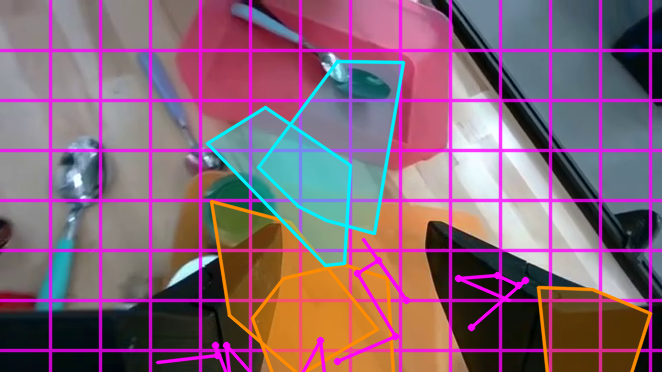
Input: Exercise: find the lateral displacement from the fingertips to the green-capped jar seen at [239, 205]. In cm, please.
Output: 6.7cm left.
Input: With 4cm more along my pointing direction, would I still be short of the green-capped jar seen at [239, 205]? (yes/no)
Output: Yes.
